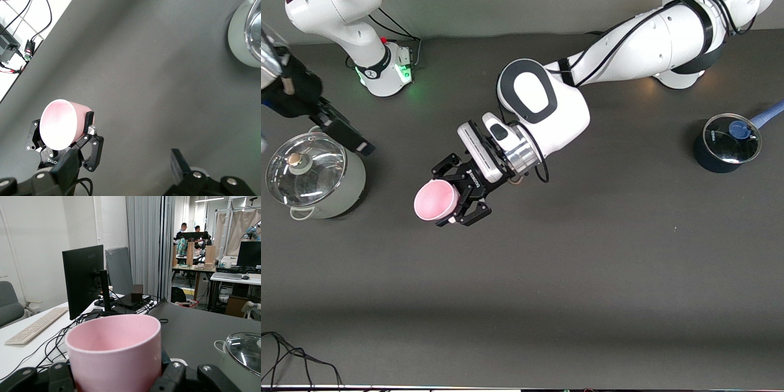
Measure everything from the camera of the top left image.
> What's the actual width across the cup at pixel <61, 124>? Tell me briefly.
Maybe 0.084 m.
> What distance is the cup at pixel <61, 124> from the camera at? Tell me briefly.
Around 0.318 m.
